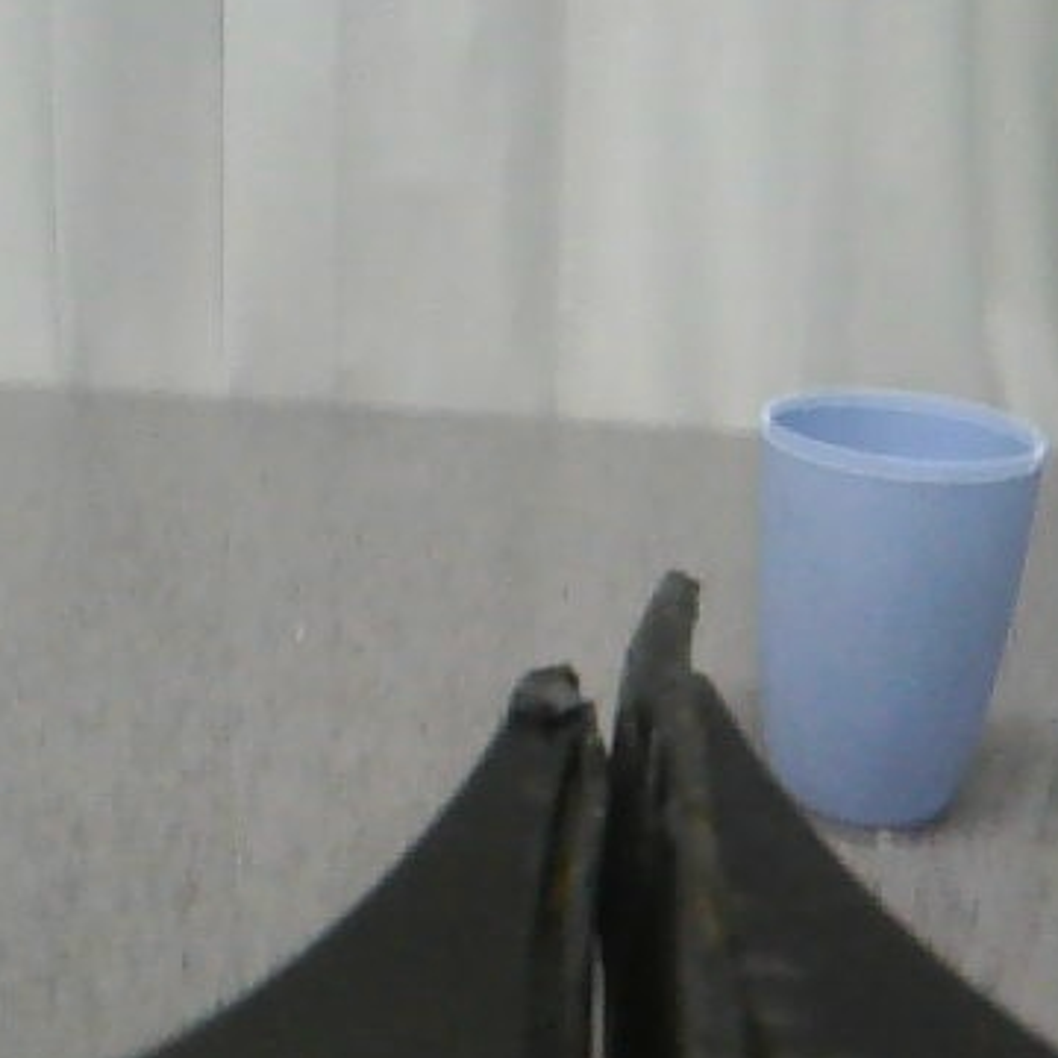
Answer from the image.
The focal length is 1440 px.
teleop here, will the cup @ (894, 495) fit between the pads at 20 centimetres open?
yes
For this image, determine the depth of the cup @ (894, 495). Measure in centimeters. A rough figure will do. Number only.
36
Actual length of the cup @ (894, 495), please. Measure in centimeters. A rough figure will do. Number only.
13
